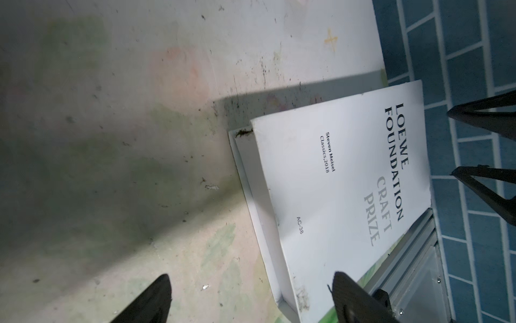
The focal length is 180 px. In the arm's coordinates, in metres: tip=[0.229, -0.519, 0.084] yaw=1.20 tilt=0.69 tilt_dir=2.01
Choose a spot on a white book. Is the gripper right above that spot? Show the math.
White book: pixel (332, 160)
Going straight down, the gripper lands at: (209, 242)
Error right in the picture ≈ 0.102 m
Error up in the picture ≈ 0.064 m
Picture right, in the arm's axes = (cos(yaw), sin(yaw)) = (cos(1.20), sin(1.20)) = (0.362, 0.932)
Picture up, in the arm's axes = (-sin(yaw), cos(yaw)) = (-0.932, 0.362)
Move = error right × picture right + error up × picture up = 0.102 × (0.362, 0.932) + 0.064 × (-0.932, 0.362) = (-0.023, 0.118) m
New position = tip + move = (0.229, -0.519) + (-0.023, 0.118) = (0.206, -0.401) m
Distance to move = √((-0.023)² + 0.118²) = 0.120 m
Lined up (within 0.02 m)? 0.120 ≥ 0.02, so no
